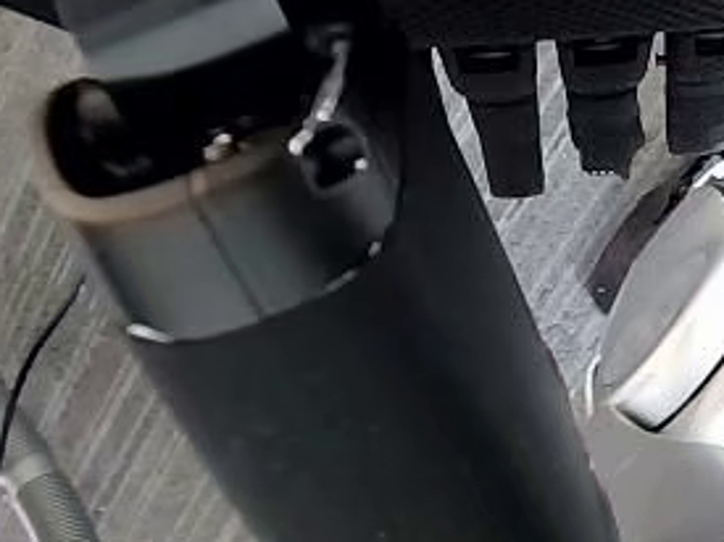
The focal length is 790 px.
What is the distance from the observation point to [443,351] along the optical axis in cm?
7.1

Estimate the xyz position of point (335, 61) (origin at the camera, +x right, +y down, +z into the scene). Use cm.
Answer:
(-0.2, -1.6, 6.2)

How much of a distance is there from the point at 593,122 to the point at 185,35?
0.350ft

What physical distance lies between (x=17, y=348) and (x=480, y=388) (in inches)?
31.86

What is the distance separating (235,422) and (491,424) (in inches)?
0.91

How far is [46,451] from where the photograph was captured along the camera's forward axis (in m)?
0.765

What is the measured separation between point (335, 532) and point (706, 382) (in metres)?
0.226

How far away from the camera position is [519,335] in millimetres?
81

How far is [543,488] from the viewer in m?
0.081

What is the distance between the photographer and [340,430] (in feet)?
0.239

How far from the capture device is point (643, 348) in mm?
289

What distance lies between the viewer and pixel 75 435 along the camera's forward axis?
0.822m

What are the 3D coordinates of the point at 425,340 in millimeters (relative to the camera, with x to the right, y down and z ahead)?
(6, 6, 70)

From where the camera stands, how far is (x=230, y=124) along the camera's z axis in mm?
65

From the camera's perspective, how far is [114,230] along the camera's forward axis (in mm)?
65

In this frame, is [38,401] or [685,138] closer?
[685,138]

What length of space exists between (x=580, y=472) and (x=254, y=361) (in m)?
0.043

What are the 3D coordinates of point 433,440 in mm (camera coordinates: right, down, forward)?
(7, 16, 74)
